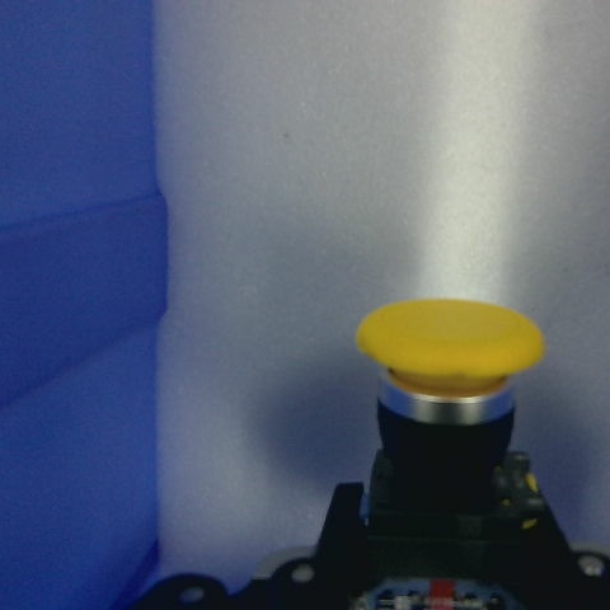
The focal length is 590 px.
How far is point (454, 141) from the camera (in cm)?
16.1
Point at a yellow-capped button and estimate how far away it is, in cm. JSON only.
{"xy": [436, 343], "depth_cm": 13.3}
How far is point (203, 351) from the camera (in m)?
0.179
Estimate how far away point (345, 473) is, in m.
0.187
